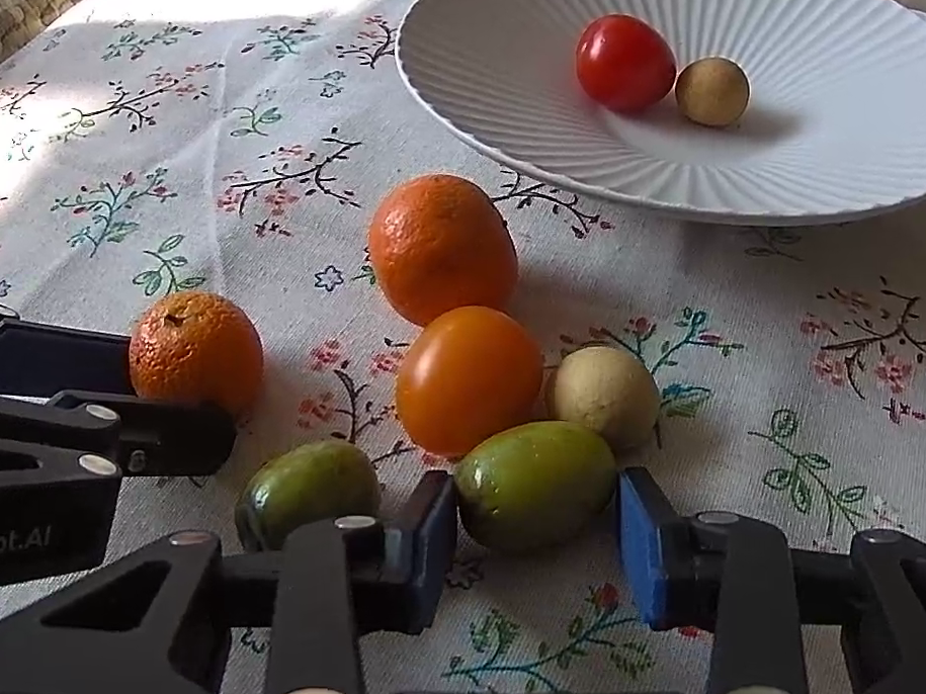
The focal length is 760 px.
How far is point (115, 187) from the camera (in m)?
0.255
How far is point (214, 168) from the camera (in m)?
0.258
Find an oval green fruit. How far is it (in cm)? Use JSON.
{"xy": [536, 483], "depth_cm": 13.7}
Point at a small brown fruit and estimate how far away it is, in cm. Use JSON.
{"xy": [710, 90], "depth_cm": 25.5}
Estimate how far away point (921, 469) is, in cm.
17.3
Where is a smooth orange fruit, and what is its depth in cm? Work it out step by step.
Location: (471, 378)
Edges: (397, 415), (534, 340)
Apparent span = sqrt((534 - 397)**2 + (415 - 340)**2) = 156 px
Actual span ~ 3.6 cm
Distance from the camera = focal length * actual span / apparent span = 760 * 3.6 / 156 = 17.5 cm
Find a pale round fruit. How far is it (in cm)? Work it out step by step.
Location: (604, 397)
Edges: (558, 366), (657, 420)
Apparent span = sqrt((657 - 558)**2 + (420 - 366)**2) = 113 px
Actual span ~ 2.6 cm
Distance from the camera = focal length * actual span / apparent span = 760 * 2.6 / 113 = 17.5 cm
